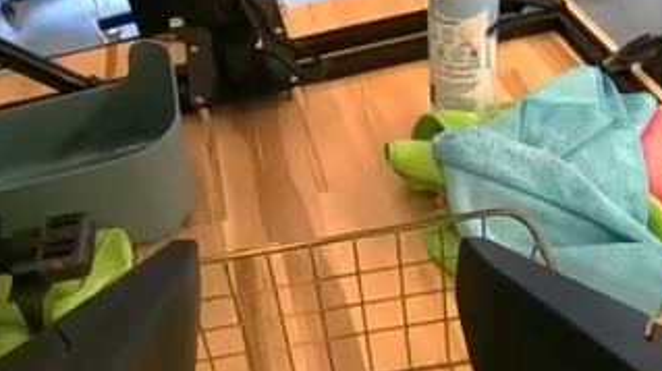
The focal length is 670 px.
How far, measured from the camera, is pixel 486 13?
56.9 centimetres

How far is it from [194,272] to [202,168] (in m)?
0.605

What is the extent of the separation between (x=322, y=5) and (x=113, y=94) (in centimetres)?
33.7

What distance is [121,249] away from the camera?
1.858 ft

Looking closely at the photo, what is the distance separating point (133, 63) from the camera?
2.194 ft

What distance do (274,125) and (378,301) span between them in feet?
0.842

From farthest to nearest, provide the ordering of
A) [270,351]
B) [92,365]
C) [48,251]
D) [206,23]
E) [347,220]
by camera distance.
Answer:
[206,23], [347,220], [270,351], [48,251], [92,365]

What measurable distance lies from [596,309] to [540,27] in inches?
30.18

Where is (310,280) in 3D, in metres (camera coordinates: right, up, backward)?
(-0.019, -0.079, -0.572)

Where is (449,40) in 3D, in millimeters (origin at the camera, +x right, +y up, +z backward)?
(100, 126, -584)

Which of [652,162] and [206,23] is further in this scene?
[206,23]

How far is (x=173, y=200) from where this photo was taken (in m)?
0.596

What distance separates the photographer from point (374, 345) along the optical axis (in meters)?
0.524

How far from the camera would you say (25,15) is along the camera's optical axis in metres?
2.820

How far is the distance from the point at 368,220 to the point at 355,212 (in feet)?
0.054

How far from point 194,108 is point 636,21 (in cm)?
194.4

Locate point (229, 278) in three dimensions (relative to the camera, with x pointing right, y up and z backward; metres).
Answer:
(-0.088, -0.079, -0.575)

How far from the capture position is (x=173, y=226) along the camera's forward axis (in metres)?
0.618

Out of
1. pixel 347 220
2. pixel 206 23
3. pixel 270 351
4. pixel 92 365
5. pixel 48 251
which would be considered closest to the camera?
pixel 92 365

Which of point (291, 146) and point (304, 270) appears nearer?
point (304, 270)

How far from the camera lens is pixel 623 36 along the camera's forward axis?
2.214m

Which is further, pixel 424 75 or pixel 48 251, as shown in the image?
pixel 424 75

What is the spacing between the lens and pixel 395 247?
59.1cm
